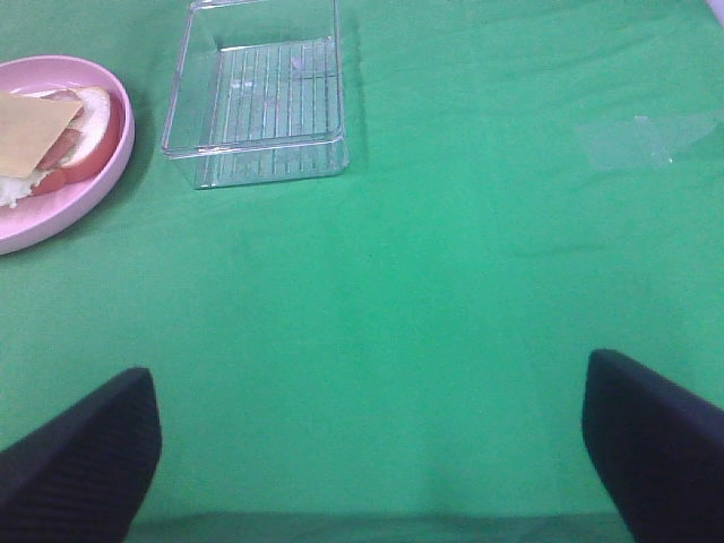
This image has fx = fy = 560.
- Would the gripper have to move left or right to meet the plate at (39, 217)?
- left
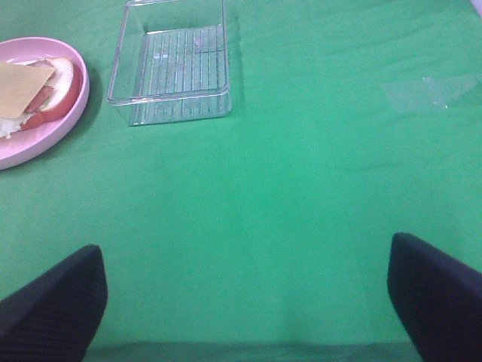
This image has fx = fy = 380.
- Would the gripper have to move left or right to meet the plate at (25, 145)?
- left
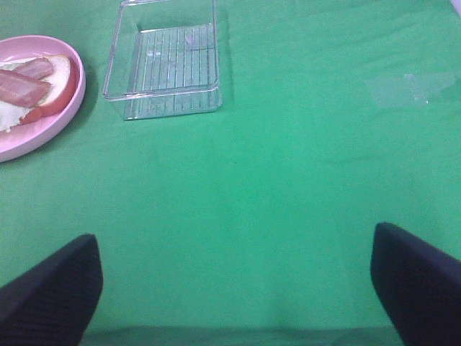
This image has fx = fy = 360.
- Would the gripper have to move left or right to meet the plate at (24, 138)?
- left
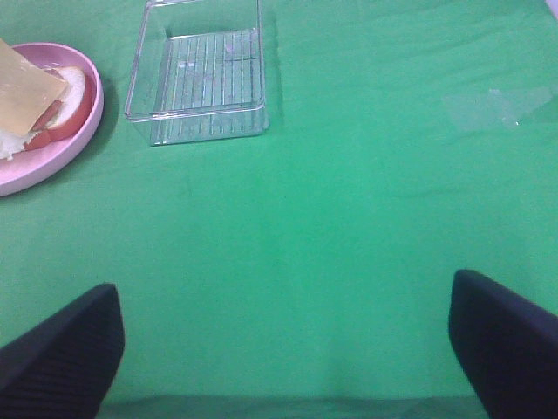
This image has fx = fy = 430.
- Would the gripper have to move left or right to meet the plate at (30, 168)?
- left
